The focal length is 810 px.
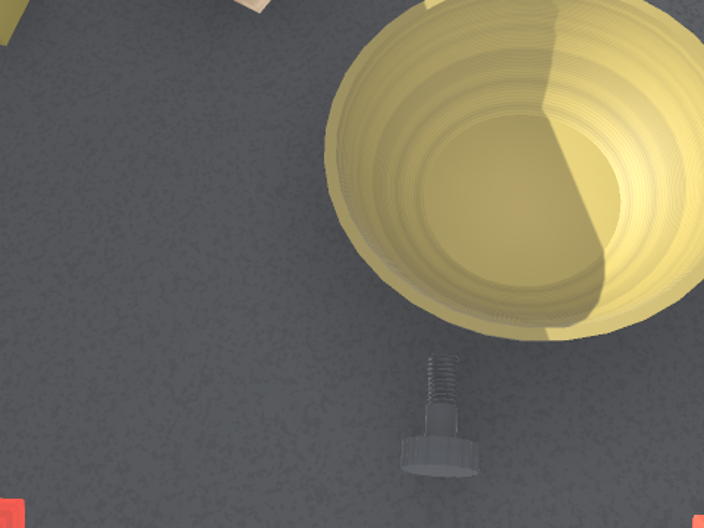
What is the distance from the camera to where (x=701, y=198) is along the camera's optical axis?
0.206 meters

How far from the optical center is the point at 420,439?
193 millimetres

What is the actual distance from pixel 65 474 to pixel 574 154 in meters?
0.166

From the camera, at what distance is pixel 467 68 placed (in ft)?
0.777

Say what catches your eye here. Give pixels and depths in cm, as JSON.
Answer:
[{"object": "bowl", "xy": [539, 163], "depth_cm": 23.4}]

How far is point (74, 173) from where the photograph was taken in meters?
0.254

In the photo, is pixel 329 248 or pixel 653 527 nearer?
pixel 653 527

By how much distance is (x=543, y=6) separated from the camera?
22.6cm

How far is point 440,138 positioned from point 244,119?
0.063 metres

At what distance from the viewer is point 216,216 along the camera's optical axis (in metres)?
0.243

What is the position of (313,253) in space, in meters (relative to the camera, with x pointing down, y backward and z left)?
(-0.003, -0.235, 0.011)

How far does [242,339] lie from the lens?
227 mm

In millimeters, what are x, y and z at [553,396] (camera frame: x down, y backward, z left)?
(35, -212, -53)

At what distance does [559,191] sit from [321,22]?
0.097m

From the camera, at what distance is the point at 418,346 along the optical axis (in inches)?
8.69

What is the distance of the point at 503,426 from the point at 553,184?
0.231 feet
